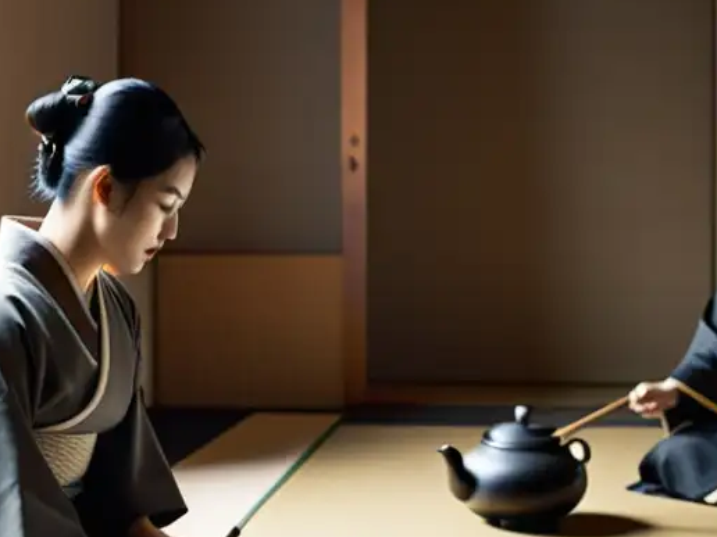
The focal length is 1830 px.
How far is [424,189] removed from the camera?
7663 millimetres

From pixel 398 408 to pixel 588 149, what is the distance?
1539 mm

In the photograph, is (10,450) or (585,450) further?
(585,450)

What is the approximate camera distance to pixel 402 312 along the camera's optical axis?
7.69 metres

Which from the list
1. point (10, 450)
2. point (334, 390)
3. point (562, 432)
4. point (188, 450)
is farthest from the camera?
point (334, 390)

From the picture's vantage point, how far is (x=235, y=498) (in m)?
4.93

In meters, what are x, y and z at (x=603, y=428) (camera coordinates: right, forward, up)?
(0.84, 6.18, -0.54)

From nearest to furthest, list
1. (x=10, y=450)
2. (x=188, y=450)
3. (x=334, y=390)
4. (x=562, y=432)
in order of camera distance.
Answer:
(x=10, y=450)
(x=562, y=432)
(x=188, y=450)
(x=334, y=390)

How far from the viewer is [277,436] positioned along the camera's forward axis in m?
6.03

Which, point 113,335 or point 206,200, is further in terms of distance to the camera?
point 206,200

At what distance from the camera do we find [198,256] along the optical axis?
22.7ft

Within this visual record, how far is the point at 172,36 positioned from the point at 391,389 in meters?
1.59

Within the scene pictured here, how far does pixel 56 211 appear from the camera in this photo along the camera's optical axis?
125 inches

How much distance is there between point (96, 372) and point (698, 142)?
472 cm

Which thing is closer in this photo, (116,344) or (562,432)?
(116,344)

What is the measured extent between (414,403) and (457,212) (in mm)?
1126

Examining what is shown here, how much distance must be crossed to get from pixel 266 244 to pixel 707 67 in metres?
1.99

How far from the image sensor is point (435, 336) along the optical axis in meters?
7.66

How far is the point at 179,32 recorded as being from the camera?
694 centimetres

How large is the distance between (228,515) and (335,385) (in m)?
2.19

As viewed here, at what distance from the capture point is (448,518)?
461 cm

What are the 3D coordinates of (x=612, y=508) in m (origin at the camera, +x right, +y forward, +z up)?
(0.66, 4.71, -0.62)

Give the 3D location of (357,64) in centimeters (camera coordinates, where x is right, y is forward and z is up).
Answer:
(0, 682, 76)
